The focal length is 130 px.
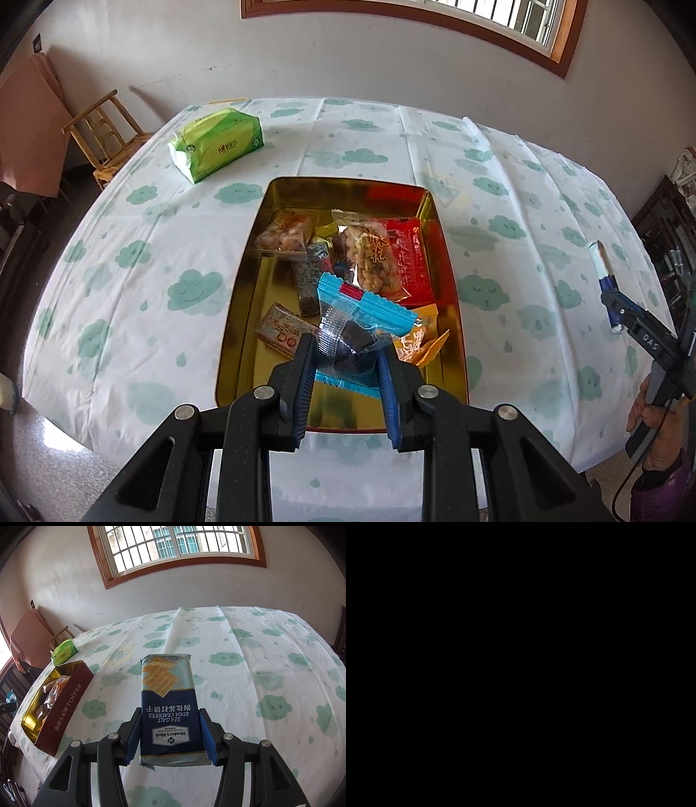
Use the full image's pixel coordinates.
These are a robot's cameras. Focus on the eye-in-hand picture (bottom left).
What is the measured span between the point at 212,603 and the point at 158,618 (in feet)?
2.595

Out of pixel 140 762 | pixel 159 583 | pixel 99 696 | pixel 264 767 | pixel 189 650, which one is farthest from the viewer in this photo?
pixel 159 583

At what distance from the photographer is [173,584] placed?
963 mm

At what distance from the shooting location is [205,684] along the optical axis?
210mm

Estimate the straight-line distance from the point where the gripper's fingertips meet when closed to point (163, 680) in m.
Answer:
0.033

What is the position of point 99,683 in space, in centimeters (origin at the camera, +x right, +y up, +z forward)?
(-16.4, -1.9, 27.3)

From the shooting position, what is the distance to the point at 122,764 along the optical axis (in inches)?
2.48

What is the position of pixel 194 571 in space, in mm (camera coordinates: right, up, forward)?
(196, 865, 844)

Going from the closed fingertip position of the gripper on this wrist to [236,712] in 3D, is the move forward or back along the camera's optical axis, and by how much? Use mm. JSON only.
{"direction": "forward", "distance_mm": 33}

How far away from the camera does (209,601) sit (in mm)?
1010

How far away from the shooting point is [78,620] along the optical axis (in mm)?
1358

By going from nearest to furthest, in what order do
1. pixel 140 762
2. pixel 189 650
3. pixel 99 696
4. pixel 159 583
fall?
pixel 140 762, pixel 99 696, pixel 189 650, pixel 159 583

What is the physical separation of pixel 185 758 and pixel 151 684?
74mm

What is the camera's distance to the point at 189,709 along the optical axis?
113 mm

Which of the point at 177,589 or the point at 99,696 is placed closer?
the point at 99,696

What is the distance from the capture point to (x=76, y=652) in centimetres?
46.3

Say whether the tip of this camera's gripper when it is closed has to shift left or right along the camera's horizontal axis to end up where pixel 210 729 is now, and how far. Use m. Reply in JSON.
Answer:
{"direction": "right", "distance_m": 0.027}

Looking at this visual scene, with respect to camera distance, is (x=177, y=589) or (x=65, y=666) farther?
(x=177, y=589)

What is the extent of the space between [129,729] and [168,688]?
0.053 m

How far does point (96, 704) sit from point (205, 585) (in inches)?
45.57

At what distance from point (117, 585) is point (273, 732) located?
4.827 ft

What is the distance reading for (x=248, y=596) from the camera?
0.872 meters

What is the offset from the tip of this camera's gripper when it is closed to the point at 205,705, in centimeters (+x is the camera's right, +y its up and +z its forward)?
(4.8, -0.7, 5.3)

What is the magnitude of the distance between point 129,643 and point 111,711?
23.2 cm

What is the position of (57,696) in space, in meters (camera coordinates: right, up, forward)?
(-0.262, -0.047, 0.223)

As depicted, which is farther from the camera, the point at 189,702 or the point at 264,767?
the point at 189,702

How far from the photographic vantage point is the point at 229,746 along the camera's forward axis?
67 millimetres
